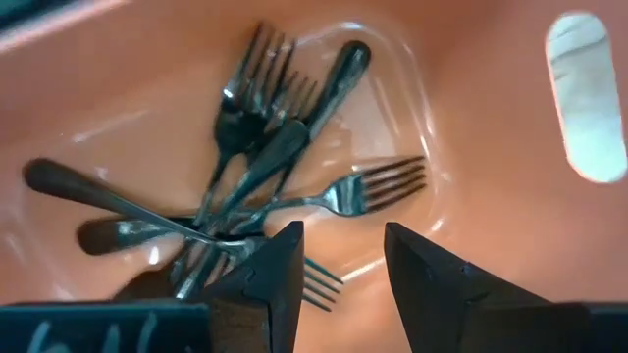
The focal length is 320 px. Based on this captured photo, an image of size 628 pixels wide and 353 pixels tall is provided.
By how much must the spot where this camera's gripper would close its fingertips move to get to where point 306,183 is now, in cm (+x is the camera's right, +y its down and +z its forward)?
(-1.6, -1.7, 7.8)

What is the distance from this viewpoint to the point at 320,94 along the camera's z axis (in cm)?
17.6

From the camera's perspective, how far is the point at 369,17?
0.554 ft

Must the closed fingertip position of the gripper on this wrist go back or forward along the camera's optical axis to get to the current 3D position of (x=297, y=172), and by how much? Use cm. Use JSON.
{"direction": "forward", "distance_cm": 7.5}

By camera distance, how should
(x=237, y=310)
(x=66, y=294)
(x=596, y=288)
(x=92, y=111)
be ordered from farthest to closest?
(x=66, y=294)
(x=92, y=111)
(x=596, y=288)
(x=237, y=310)

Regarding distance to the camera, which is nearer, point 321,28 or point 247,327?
point 247,327

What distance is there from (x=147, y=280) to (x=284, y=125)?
120mm

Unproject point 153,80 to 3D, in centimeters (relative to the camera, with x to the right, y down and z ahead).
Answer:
(-8.0, -4.9, 15.6)

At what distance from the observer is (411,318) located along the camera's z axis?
8.3 cm

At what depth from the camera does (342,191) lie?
0.598 feet

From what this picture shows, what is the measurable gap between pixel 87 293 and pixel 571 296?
0.245 m

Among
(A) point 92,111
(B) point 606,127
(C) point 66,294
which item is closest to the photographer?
(A) point 92,111

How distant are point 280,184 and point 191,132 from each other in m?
0.056

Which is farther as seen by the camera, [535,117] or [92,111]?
[92,111]

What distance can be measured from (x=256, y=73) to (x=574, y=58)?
20.4 centimetres

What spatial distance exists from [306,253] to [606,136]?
0.225 meters

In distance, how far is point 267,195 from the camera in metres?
0.184

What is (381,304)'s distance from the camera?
21.9 centimetres

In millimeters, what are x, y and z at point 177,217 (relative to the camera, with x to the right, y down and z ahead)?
(-79, 21, 180)

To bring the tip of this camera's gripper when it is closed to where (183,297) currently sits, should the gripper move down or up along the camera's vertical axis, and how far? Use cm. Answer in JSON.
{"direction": "down", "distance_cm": 5.0}

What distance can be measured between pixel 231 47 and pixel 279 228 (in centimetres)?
10.2

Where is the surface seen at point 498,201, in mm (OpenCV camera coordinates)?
(97, 11, 168)

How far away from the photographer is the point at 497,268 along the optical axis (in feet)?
0.561

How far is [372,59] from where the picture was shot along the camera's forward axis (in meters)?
0.178

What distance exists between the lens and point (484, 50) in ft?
0.451

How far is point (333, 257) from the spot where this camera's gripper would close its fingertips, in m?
0.096

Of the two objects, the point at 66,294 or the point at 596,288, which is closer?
the point at 596,288
